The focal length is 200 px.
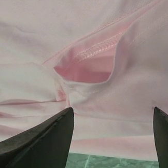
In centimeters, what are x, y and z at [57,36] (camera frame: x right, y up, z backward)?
(-2.5, 4.7, -21.2)

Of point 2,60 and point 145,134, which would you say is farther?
point 2,60

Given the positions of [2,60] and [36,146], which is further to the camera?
[2,60]

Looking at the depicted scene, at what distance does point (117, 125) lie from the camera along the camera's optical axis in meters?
0.220

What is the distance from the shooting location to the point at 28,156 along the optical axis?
8.1cm

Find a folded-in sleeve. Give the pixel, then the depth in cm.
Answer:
(167, 68), 17.8 cm

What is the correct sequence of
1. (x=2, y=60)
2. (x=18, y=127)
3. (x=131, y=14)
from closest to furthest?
(x=131, y=14), (x=2, y=60), (x=18, y=127)

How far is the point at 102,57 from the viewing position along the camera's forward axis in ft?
0.658

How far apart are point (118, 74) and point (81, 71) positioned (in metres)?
0.038

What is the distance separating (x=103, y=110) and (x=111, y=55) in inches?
2.38

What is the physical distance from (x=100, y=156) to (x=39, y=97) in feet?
0.335

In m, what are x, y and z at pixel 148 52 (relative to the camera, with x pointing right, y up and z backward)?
(0.059, 0.029, -0.181)

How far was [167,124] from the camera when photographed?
0.101 meters

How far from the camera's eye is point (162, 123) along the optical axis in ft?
0.352

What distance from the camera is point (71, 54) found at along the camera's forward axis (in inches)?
8.39

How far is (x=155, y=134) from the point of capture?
0.127m

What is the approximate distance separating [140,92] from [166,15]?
0.246 feet

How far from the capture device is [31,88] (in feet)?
0.820
